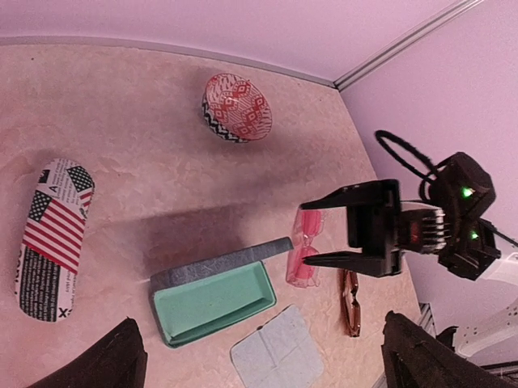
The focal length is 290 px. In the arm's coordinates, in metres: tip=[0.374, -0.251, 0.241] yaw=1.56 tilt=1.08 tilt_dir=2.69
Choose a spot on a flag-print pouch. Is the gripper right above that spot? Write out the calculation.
Flag-print pouch: pixel (47, 268)
Going straight down, the gripper lands at: (125, 324)
Offset right in the image ≈ -0.087 m
Offset up in the image ≈ 0.037 m
Image right, in the arm's axes = (cos(yaw), sin(yaw)) = (cos(1.56), sin(1.56)) = (0.011, 1.000)
Image up, in the arm's axes = (-sin(yaw), cos(yaw)) = (-1.000, 0.011)
Move = offset right · image right + offset up · image up = -0.087 · (0.011, 1.000) + 0.037 · (-1.000, 0.011) = (-0.038, -0.087) m
New position = tip + move = (0.374, -0.251) + (-0.038, -0.087) = (0.336, -0.338) m
Distance to move = √((-0.038)² + (-0.087)²) = 0.095 m
Lined up (within 0.02 m)? 0.095 ≥ 0.02, so no
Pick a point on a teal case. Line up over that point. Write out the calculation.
Teal case: pixel (193, 310)
Going straight down, the gripper lands at: (125, 324)
Offset right in the image ≈ 0.078 m
Offset up in the image ≈ 0.022 m
Image right, in the arm's axes = (cos(yaw), sin(yaw)) = (cos(1.56), sin(1.56)) = (0.011, 1.000)
Image up, in the arm's axes = (-sin(yaw), cos(yaw)) = (-1.000, 0.011)
Move = offset right · image right + offset up · image up = 0.078 · (0.011, 1.000) + 0.022 · (-1.000, 0.011) = (-0.021, 0.078) m
New position = tip + move = (0.374, -0.251) + (-0.021, 0.078) = (0.353, -0.173) m
Distance to move = √((-0.021)² + 0.078²) = 0.081 m
Lined up before the move (within 0.02 m)? 0.081 ≥ 0.02, so no
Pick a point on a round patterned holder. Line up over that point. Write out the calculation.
Round patterned holder: pixel (235, 107)
Going straight down, the gripper lands at: (125, 324)
Offset right in the image ≈ 0.115 m
Offset up in the image ≈ 0.335 m
Image right, in the arm's axes = (cos(yaw), sin(yaw)) = (cos(1.56), sin(1.56)) = (0.011, 1.000)
Image up, in the arm's axes = (-sin(yaw), cos(yaw)) = (-1.000, 0.011)
Move = offset right · image right + offset up · image up = 0.115 · (0.011, 1.000) + 0.335 · (-1.000, 0.011) = (-0.334, 0.119) m
New position = tip + move = (0.374, -0.251) + (-0.334, 0.119) = (0.040, -0.132) m
Distance to move = √((-0.334)² + 0.119²) = 0.355 m
Lined up before the move (within 0.02 m)? 0.355 ≥ 0.02, so no
